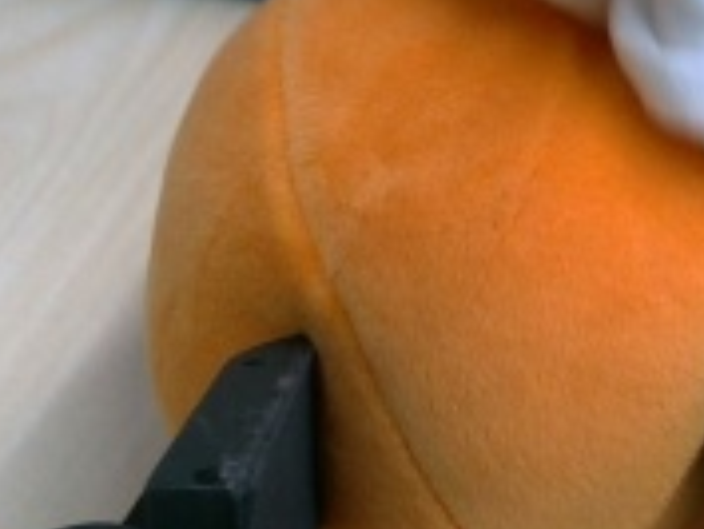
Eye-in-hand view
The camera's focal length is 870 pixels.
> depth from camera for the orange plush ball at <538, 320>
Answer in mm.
90 millimetres.
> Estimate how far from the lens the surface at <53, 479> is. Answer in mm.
172 millimetres.
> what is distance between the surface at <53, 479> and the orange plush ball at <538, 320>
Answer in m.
0.119 metres.
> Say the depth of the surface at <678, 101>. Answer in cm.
8.8 centimetres.
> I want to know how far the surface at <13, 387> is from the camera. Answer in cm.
18.4 centimetres.
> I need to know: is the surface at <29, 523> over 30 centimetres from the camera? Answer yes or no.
No.
